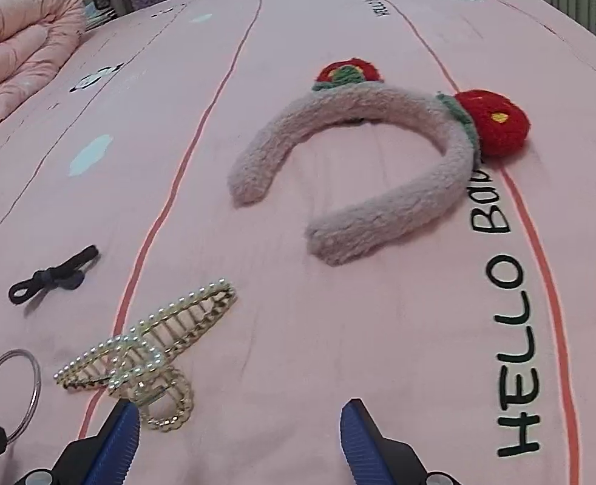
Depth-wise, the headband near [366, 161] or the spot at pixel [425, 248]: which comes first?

The spot at pixel [425, 248].

